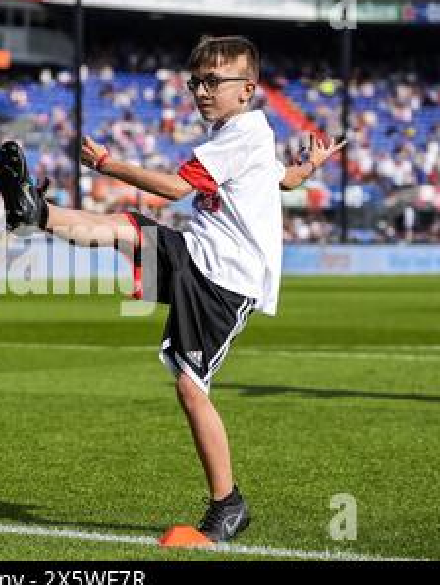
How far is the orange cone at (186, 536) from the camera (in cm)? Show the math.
Edges: (159, 542), (212, 542)
Actual size ≈ 21.9 cm
Apparent size = 212 − 159 = 53 px
Focal length ≈ 1730 px
Depth = focal length × actual size ÷ apparent size = 1730 × 21.9 ÷ 53 = 714.8 cm
